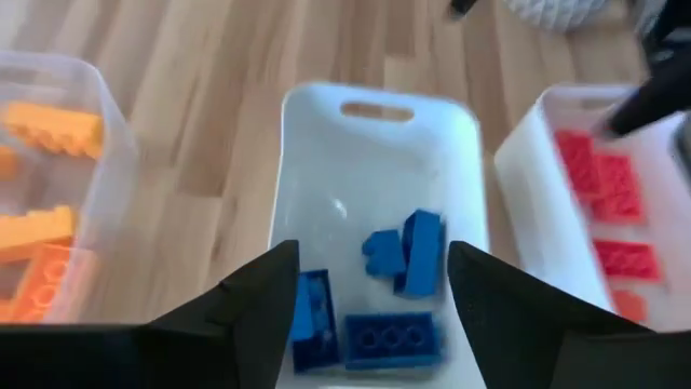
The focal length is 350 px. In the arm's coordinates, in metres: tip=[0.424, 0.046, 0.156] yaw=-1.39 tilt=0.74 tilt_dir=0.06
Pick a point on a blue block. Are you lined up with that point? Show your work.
Blue block: at (392, 340)
Spot straight below the gripper: (338, 306)
Error right in the image ≈ 0.037 m
Error up in the image ≈ -0.024 m
Image right, in the arm's axes = (cos(yaw), sin(yaw)) = (cos(-1.39), sin(-1.39)) = (0.180, -0.984)
Image up, in the arm's axes = (-sin(yaw), cos(yaw)) = (0.984, 0.180)
Move = error right × image right + error up × image up = 0.037 × (0.180, -0.984) + (-0.024) × (0.984, 0.180) = (-0.017, -0.041) m
New position = tip + move = (0.424, 0.046) + (-0.017, -0.041) = (0.407, 0.005) m
Length of the move = √((-0.017)² + (-0.041)²) = 0.044 m
Lined up (within 0.02 m)? 0.044 ≥ 0.02, so no
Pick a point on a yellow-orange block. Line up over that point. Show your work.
Yellow-orange block: at (54, 129)
Spot straight below the gripper: (338, 306)
Error right in the image ≈ -0.213 m
Error up in the image ≈ 0.119 m
Image right, in the arm's axes = (cos(yaw), sin(yaw)) = (cos(-1.39), sin(-1.39)) = (0.180, -0.984)
Image up, in the arm's axes = (-sin(yaw), cos(yaw)) = (0.984, 0.180)
Move = error right × image right + error up × image up = -0.213 × (0.180, -0.984) + 0.119 × (0.984, 0.180) = (0.079, 0.231) m
New position = tip + move = (0.424, 0.046) + (0.079, 0.231) = (0.503, 0.277) m
Length of the move = √(0.079² + 0.231²) = 0.244 m
Lined up before the move (within 0.02 m)? 0.244 ≥ 0.02, so no
